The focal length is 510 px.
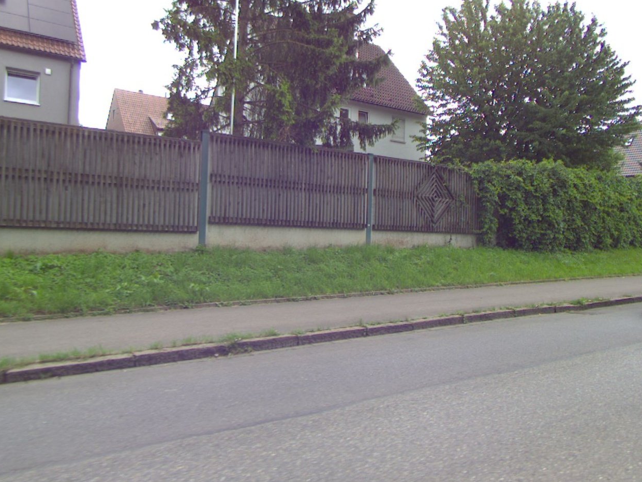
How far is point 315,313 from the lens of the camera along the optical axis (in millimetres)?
8543

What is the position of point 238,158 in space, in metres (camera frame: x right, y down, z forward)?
(-2.02, -1.91, 12.17)

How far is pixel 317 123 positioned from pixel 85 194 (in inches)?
222

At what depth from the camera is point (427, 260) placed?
13587 mm

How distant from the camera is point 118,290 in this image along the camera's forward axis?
28.2ft

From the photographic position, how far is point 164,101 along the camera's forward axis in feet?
44.5

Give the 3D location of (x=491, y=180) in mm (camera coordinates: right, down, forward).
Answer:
(5509, -1895, 17058)

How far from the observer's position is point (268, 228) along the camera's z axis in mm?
12791

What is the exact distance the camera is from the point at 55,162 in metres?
9.84

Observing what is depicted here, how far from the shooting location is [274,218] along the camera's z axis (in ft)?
41.9

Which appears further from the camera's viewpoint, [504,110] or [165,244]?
[504,110]

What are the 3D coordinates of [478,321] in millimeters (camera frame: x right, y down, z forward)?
(2658, 1310, 8962)

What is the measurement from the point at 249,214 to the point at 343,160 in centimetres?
316

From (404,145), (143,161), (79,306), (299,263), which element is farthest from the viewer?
(404,145)

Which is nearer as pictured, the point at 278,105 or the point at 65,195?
the point at 65,195

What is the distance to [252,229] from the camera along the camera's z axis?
41.1 feet

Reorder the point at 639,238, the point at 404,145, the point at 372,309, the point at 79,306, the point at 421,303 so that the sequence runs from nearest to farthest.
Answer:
the point at 79,306, the point at 372,309, the point at 421,303, the point at 639,238, the point at 404,145

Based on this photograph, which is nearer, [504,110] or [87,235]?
[87,235]

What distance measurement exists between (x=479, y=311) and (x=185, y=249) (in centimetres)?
631

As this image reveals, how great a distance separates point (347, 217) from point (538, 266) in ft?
19.6

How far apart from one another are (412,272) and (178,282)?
19.1 feet

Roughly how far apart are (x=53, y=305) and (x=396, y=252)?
8787 mm

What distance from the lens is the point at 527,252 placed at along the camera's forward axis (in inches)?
674
